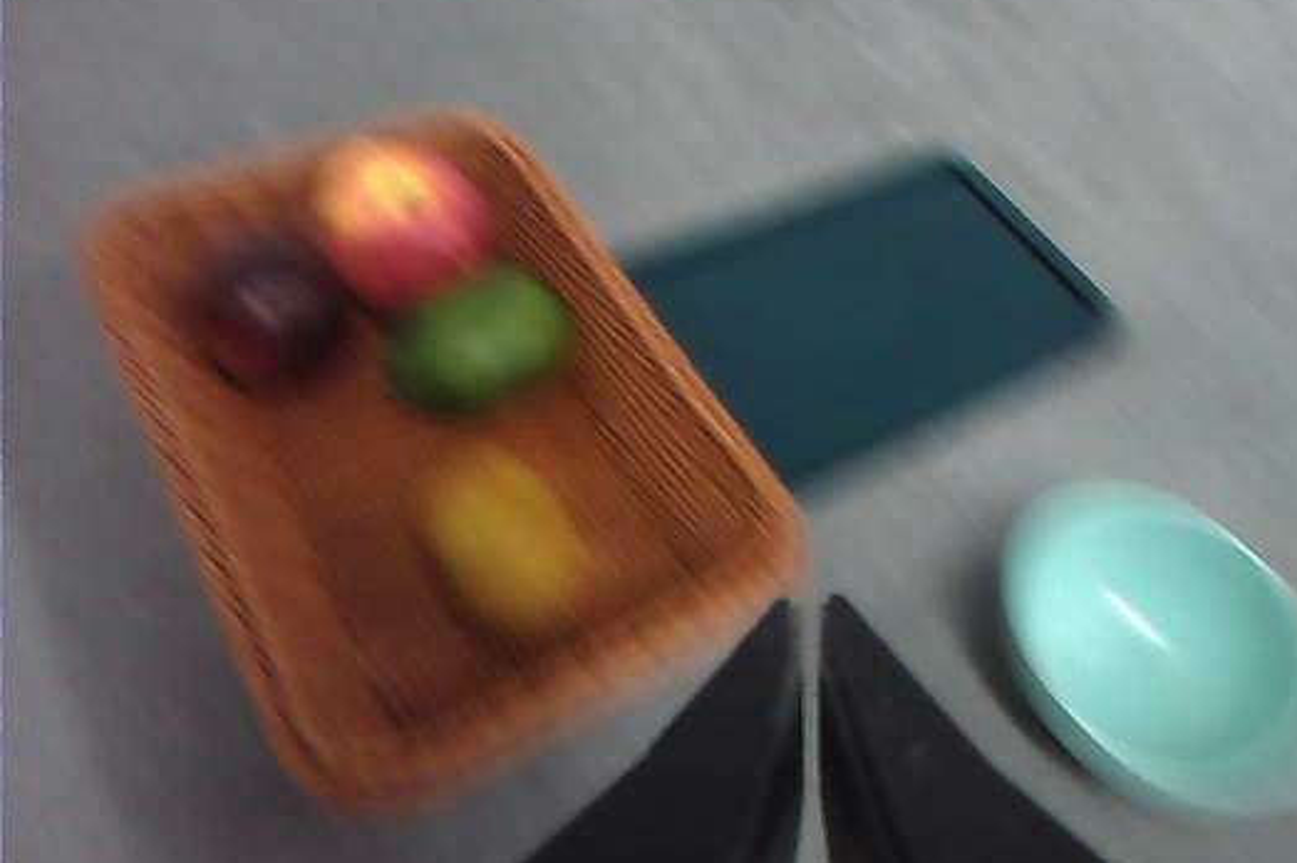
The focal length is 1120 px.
Operator: How wide must the gripper open to fit around the green fruit @ [499, 333]?
Robot: 4.9 cm
Operator: Length of the green fruit @ [499, 333]?
Robot: 7.8 cm
Operator: depth of the green fruit @ [499, 333]
Robot: 48.1 cm
Operator: Please give distance of the wicker basket @ [388, 700] from the green fruit @ [499, 333].
Robot: 15.3 cm
Operator: How far does the wicker basket @ [388, 700] lie from the point of view of this shot?
Robot: 42.3 cm
